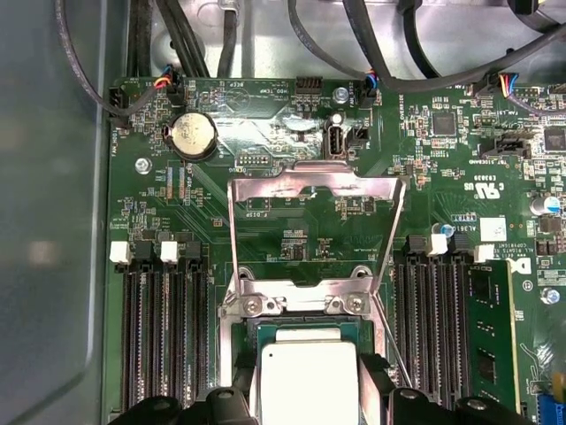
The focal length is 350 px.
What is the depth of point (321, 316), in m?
0.16
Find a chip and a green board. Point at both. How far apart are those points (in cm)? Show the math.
Chip: at (443, 119), depth ~ 17.4 cm
Green board: at (427, 136), depth ~ 17.3 cm
Difference across the image ~ 1.2 cm
Depth difference = 17.4 - 17.3 = 0.1 cm
Distance = sqrt(difference across the image**2 + depth difference**2) = sqrt(1.2**2 + 0.1**2) = 1.2 cm
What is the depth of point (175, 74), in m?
0.15
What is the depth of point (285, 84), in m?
0.17
